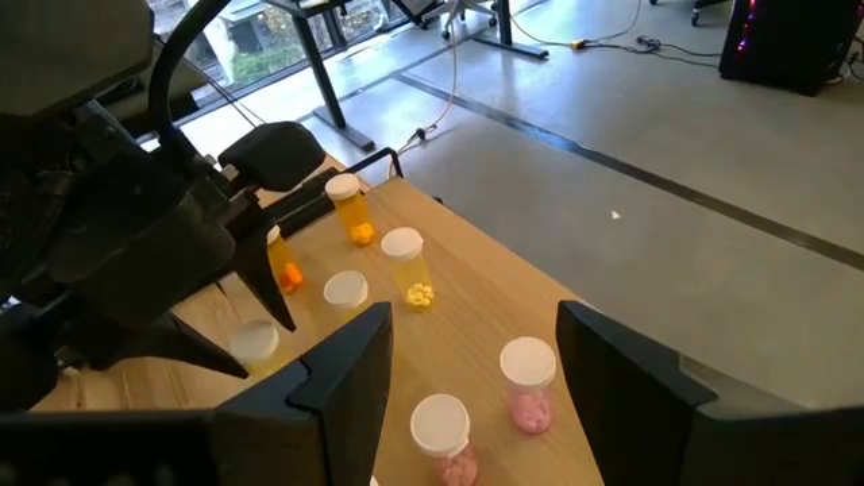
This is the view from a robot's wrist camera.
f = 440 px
hmm, the yellow medicine bottle seen at (x=343, y=186)... left of my hand or right? Reply in plain English.
Confirmed: left.

Should the TCP slide left or right to align with the white cap seen at (x=439, y=417)? Reply in plain English.
From what I can see, left.

